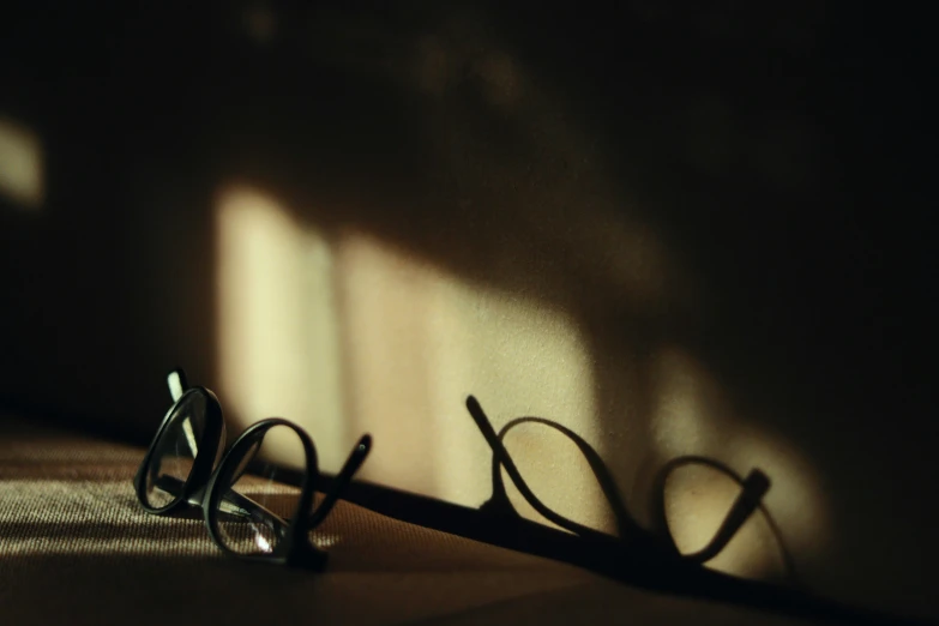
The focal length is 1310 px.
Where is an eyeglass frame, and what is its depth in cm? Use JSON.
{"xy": [224, 459], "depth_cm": 77.7}
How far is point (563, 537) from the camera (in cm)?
81.0
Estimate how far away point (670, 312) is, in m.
0.752
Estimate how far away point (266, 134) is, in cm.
100.9
